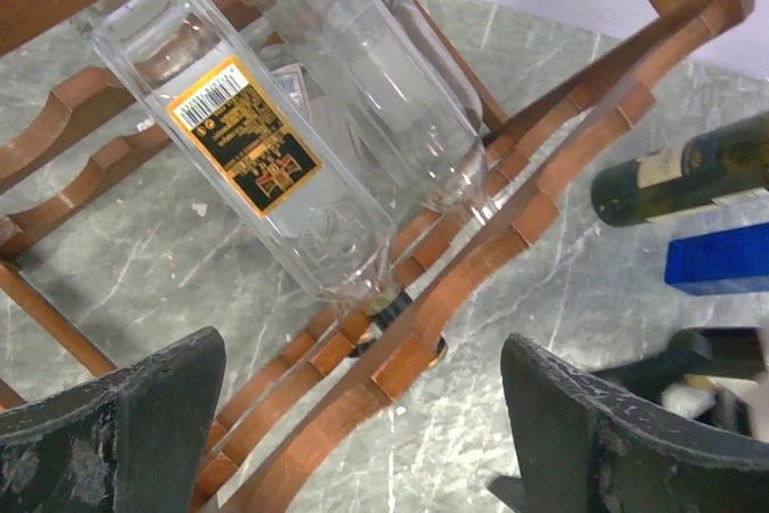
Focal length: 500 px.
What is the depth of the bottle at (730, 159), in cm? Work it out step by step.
Real span ≈ 6.6 cm
Edges: (720, 128), (744, 199)
Span in pixels = √((744 − 720)² + (199 − 128)²) = 75 px
Distance = focal length × real span / span in pixels = 500 × 6.6 / 75 = 44.0 cm
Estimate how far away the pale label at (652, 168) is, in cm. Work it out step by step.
Real span ≈ 4.3 cm
Edges: (637, 173), (681, 160)
Span in pixels = √((681 − 637)² + (173 − 160)²) = 46 px
Distance = focal length × real span / span in pixels = 500 × 4.3 / 46 = 46.7 cm
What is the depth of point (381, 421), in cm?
46.4
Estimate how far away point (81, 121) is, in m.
0.28
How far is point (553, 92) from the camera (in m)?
0.42
